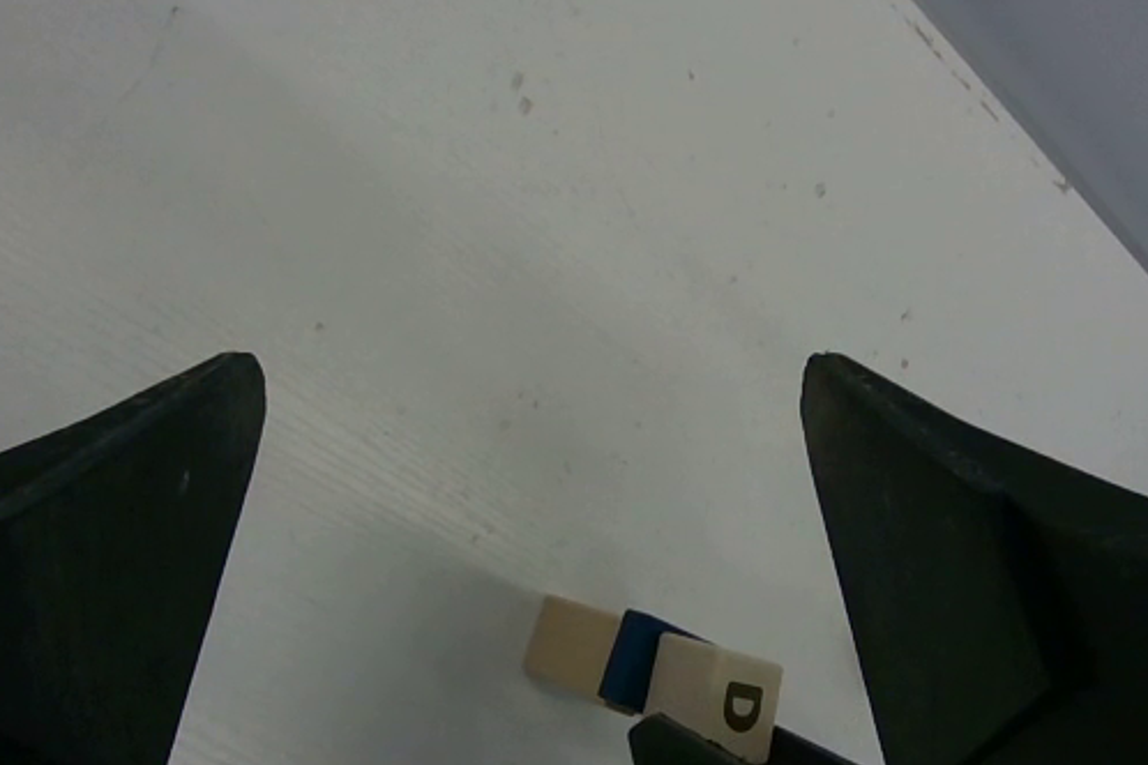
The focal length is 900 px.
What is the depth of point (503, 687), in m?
0.353
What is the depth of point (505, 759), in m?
0.348
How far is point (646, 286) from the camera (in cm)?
41.9
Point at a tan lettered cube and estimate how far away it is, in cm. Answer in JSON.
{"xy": [713, 690], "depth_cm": 28.7}
